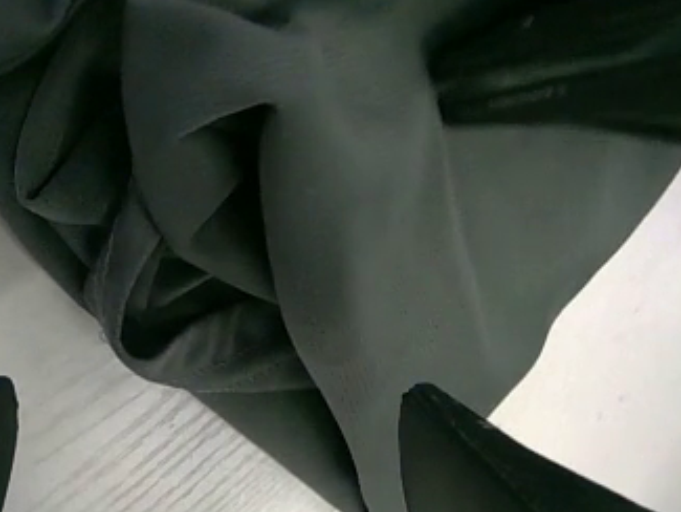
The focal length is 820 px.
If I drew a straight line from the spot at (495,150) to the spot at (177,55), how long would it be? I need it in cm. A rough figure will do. About 10 cm apart.
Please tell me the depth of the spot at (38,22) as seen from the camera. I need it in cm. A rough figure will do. It's about 13 cm away.
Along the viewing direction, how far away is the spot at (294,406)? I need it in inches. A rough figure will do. I'd estimate 8 in.
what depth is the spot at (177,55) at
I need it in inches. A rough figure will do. The spot at (177,55) sits about 5 in away.
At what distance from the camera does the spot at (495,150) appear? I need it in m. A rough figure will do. The depth is 0.21 m.
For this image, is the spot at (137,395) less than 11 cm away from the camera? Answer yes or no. no
